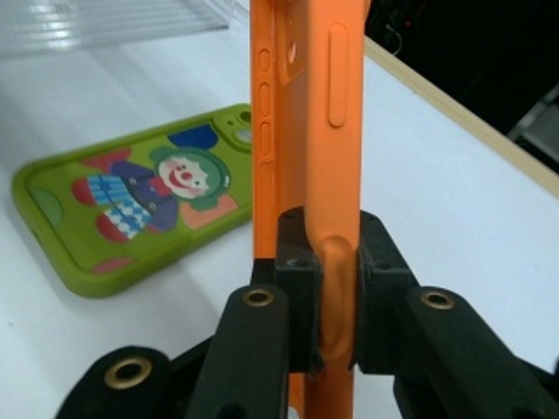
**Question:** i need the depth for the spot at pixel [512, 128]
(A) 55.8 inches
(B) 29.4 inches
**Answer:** A

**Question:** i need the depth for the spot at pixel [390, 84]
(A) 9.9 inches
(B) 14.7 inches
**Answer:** B

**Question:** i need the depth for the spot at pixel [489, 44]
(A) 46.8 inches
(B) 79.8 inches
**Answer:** A

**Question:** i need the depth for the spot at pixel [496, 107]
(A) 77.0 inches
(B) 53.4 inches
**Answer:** B

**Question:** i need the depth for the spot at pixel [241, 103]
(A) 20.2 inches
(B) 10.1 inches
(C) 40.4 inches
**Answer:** B

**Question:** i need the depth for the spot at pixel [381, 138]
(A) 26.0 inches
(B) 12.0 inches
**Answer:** B

